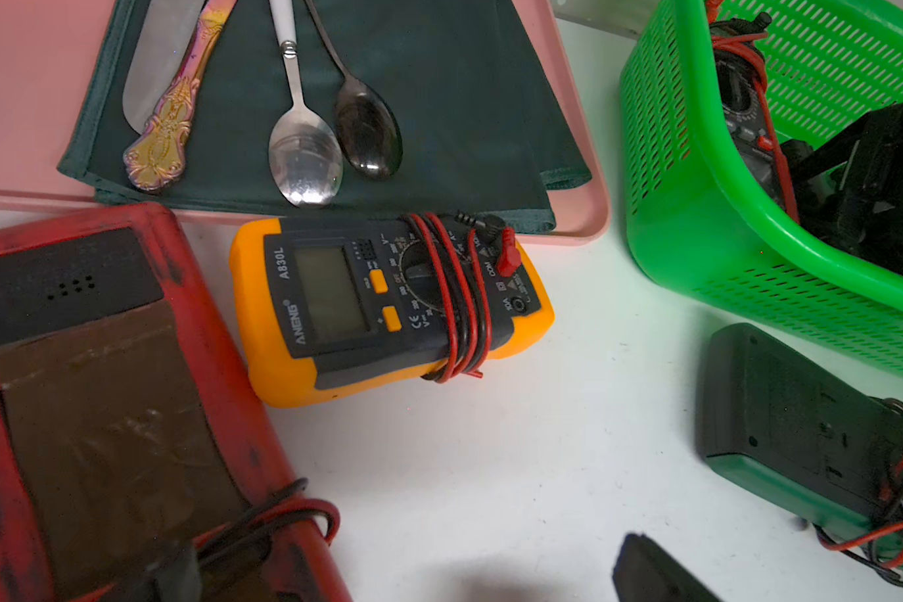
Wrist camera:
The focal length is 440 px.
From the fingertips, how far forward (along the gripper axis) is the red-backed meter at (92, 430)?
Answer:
About 0.043 metres.
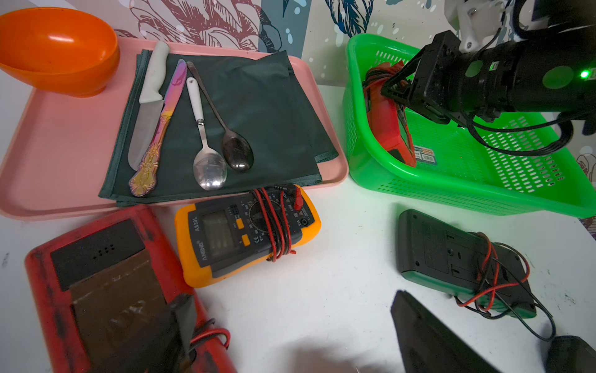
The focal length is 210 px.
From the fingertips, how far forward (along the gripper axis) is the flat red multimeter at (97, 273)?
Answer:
About 0.051 metres.
